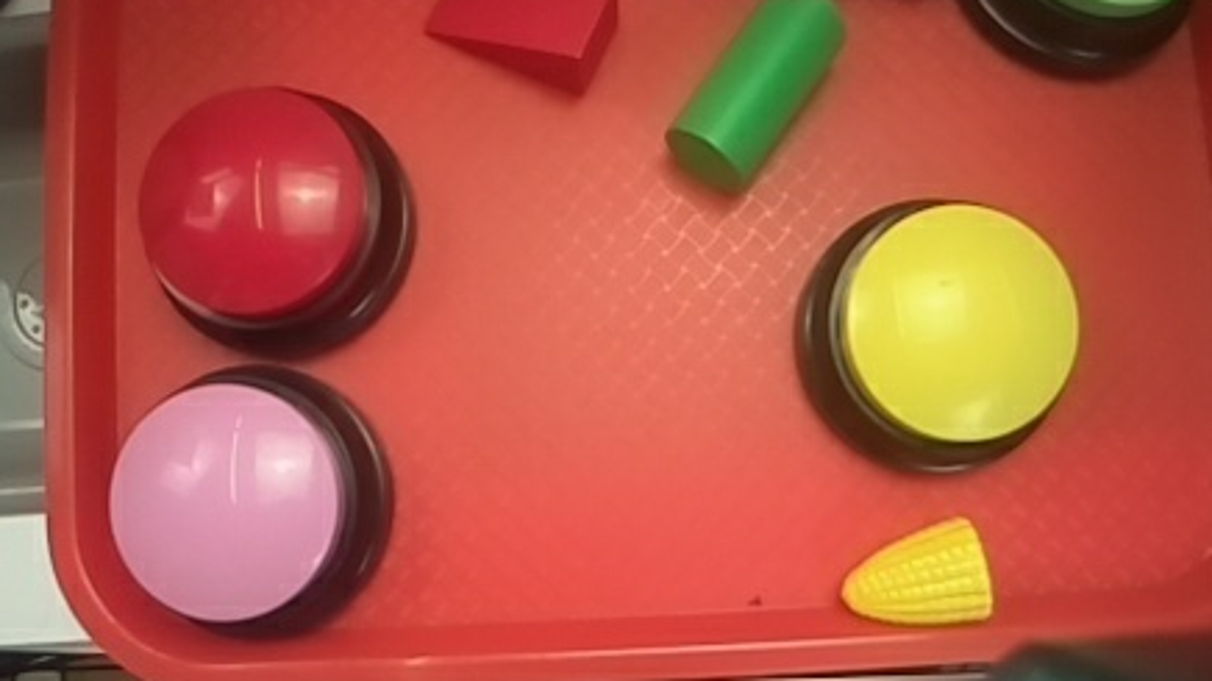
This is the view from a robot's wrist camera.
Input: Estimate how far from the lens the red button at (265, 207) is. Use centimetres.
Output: about 27.4 centimetres
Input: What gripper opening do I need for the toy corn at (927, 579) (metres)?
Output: about 0.029 metres
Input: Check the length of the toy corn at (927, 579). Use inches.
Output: about 1.8 inches
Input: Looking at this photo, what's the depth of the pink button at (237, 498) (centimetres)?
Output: about 26.2 centimetres
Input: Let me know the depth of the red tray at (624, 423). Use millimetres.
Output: about 302 millimetres
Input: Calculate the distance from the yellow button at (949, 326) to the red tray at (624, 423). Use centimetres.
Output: about 10.5 centimetres
